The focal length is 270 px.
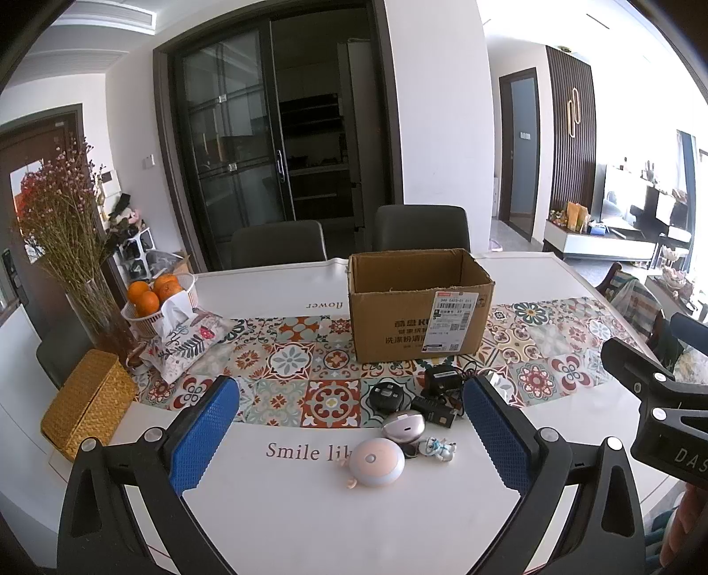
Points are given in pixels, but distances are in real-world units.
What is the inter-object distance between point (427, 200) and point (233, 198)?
1308 mm

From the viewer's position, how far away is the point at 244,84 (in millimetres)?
1229

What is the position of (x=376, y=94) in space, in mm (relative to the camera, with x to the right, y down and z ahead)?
(159, -1299, 1348)

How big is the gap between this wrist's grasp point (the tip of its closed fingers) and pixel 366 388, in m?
0.334

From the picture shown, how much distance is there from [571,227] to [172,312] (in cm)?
303.1

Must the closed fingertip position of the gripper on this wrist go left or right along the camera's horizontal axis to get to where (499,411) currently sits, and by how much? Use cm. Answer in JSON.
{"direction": "right", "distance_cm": 5.2}

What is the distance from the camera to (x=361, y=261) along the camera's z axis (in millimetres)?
532

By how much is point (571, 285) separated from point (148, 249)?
247.3 cm

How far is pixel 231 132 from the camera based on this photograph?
4.663ft

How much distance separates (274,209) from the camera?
5.738ft

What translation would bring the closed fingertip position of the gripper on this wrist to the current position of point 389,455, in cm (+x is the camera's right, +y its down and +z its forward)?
(5.0, 16.3, 17.6)

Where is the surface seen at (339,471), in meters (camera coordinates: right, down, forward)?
(-0.016, 0.235, 0.322)

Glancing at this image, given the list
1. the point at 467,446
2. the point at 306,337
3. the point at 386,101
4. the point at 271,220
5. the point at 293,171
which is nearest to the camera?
the point at 467,446

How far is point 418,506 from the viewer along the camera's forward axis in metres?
0.265

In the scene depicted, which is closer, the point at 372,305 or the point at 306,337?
the point at 372,305

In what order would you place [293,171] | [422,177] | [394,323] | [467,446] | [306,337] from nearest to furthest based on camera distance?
[467,446], [394,323], [306,337], [422,177], [293,171]

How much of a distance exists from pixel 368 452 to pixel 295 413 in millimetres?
152

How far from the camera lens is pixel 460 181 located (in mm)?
1466

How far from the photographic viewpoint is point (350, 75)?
130.6 cm

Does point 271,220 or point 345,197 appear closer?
point 271,220

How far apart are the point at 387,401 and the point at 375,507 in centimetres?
16.2

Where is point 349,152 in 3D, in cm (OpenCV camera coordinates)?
(-0.8, -101.0, 166.5)

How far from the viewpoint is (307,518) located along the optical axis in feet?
0.864

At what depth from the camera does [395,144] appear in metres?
1.366

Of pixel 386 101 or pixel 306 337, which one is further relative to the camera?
pixel 386 101

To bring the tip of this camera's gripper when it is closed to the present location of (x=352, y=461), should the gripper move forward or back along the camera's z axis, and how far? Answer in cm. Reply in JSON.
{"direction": "forward", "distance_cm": 18.0}

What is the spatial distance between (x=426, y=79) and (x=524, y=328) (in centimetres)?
145.6
